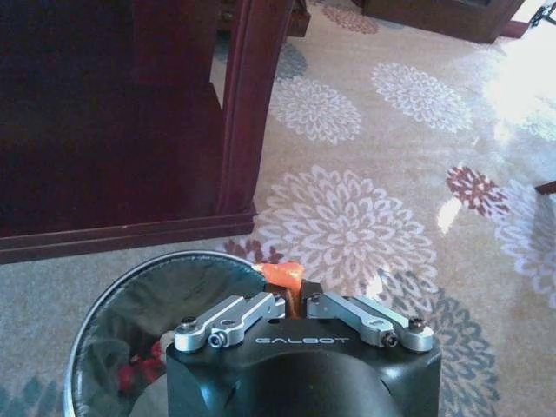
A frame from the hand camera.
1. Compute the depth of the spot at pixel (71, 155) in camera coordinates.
66.7 centimeters
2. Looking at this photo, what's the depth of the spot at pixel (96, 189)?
64.2 centimeters
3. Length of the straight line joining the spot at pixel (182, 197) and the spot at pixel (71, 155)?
23.4 centimeters
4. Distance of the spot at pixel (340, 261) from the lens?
76.3 centimeters
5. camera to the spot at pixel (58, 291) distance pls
60.3 centimeters
